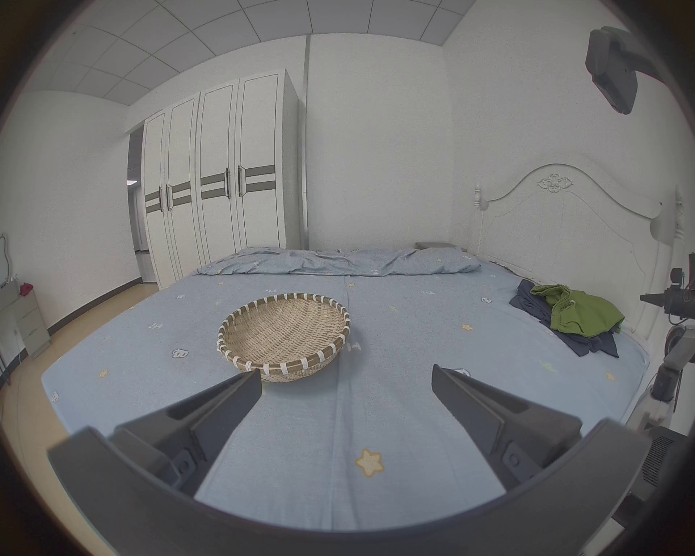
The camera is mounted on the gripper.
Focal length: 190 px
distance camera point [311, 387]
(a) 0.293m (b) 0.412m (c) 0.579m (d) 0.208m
(a) 0.293m
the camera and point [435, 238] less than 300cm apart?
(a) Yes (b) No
(a) Yes
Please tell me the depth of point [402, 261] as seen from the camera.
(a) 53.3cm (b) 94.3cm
(b) 94.3cm
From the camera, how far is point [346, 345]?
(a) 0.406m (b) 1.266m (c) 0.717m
(a) 0.406m
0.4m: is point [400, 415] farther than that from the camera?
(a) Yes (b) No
(b) No
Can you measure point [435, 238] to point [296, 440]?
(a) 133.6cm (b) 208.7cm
(b) 208.7cm
